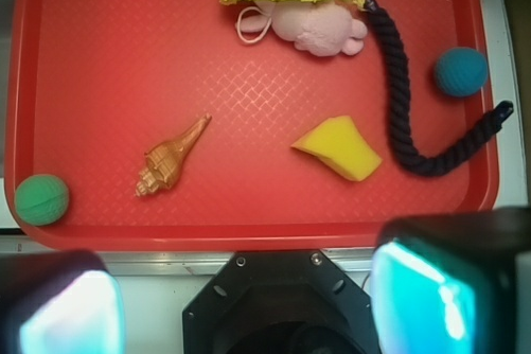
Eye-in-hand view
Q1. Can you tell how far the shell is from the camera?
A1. The camera is 27.8 cm from the shell.

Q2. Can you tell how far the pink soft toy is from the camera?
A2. The camera is 27.7 cm from the pink soft toy.

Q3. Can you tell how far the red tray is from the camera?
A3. The camera is 30.2 cm from the red tray.

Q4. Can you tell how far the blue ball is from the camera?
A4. The camera is 27.8 cm from the blue ball.

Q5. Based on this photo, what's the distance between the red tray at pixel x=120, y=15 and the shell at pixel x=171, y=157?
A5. Somewhere around 13.6 cm.

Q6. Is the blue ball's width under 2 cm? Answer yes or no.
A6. No

